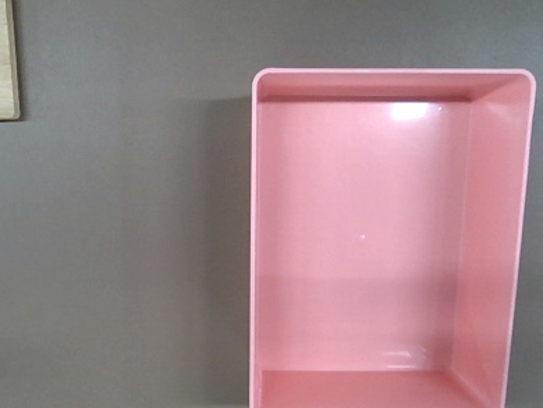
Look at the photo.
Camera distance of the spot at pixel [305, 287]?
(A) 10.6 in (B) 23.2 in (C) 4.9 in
(B)
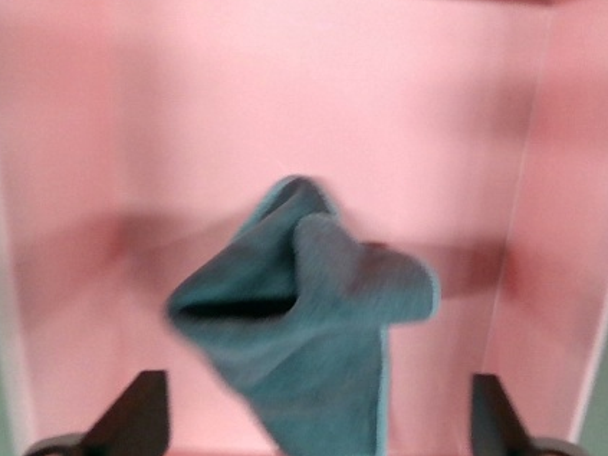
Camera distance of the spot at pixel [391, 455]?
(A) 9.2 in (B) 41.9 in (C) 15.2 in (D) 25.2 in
(C)
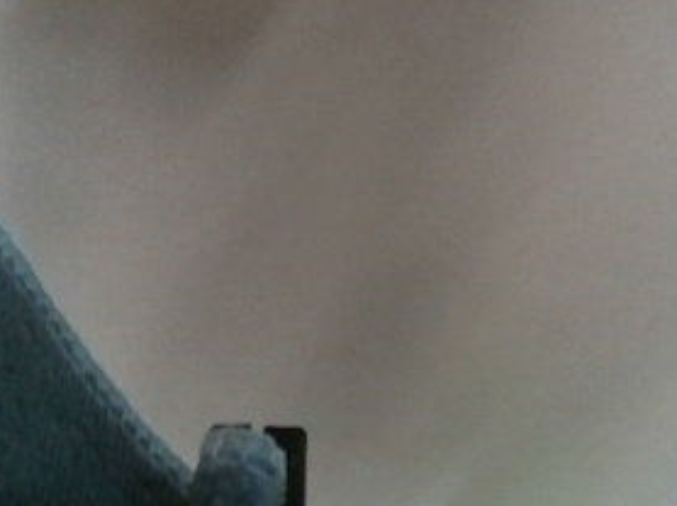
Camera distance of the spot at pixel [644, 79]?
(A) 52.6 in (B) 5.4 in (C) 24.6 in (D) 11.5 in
(D)
